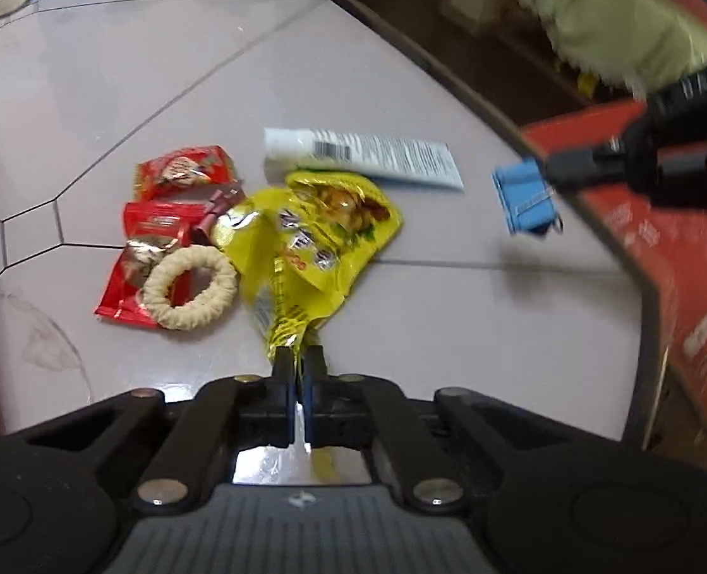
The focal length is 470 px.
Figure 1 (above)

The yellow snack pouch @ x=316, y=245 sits 0.265 metres from the camera.
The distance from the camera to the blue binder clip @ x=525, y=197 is 0.229 metres.
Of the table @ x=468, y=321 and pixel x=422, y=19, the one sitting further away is pixel x=422, y=19.
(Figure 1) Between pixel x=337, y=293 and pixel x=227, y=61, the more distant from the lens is pixel x=227, y=61.
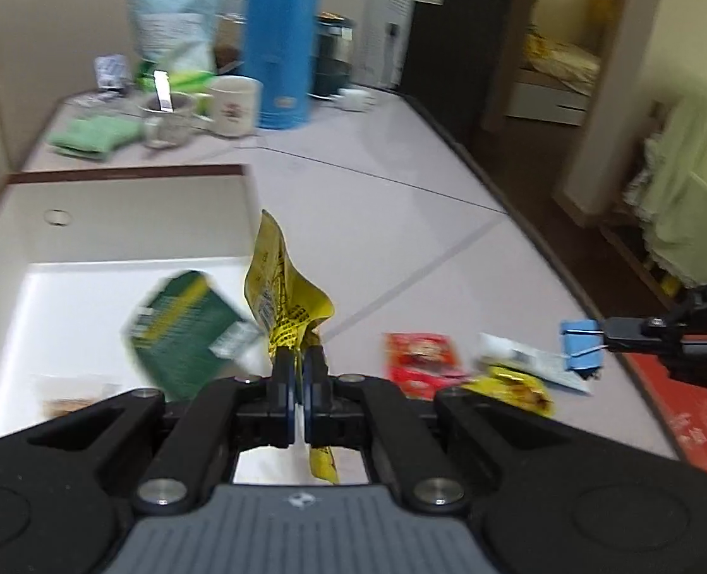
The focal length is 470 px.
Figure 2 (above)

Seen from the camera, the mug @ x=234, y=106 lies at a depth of 0.677 metres.
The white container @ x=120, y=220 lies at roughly 0.431 metres from the camera.
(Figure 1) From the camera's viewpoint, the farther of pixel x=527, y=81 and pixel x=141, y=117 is pixel x=527, y=81.
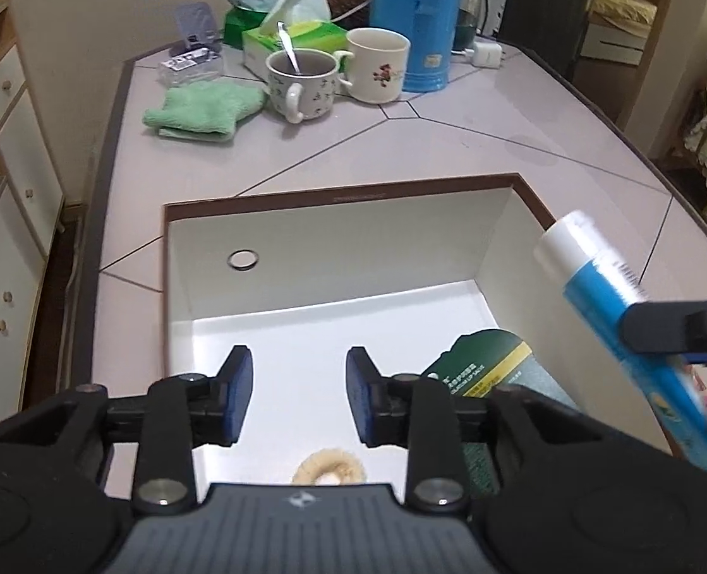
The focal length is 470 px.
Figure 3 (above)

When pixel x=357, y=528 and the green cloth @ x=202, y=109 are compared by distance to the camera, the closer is pixel x=357, y=528.
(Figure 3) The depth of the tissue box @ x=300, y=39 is 0.559 metres.
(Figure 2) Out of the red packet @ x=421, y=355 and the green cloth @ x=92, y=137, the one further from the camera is the green cloth.
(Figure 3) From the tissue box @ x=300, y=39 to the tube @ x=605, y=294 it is 0.542 metres.
